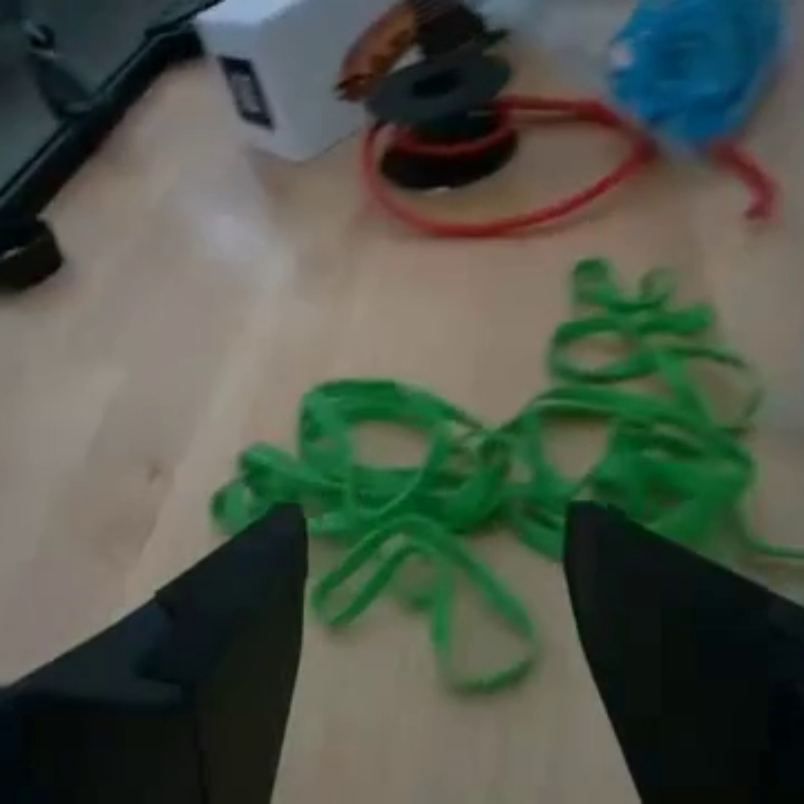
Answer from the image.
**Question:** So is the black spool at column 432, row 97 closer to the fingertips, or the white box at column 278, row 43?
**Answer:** the black spool

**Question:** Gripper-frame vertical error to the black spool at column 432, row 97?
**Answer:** up by 7.6 cm

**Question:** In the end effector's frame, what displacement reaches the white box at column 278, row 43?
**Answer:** left by 5.9 cm, then up by 10.1 cm, then forward by 28.0 cm

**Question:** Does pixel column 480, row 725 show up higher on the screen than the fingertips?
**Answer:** no

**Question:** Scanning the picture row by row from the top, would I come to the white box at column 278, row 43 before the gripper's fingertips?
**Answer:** yes

